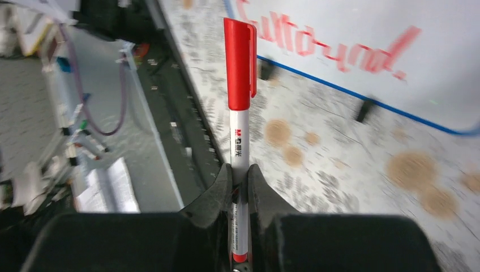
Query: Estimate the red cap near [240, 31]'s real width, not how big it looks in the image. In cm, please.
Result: Best guess: 1.3 cm.
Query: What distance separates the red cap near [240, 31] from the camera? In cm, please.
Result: Depth: 9.8 cm.
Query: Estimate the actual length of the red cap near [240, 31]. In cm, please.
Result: close to 3.7 cm
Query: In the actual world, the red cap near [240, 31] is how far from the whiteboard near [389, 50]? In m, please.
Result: Roughly 0.176 m in a straight line.
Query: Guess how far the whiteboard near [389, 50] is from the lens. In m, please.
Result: Roughly 0.212 m.
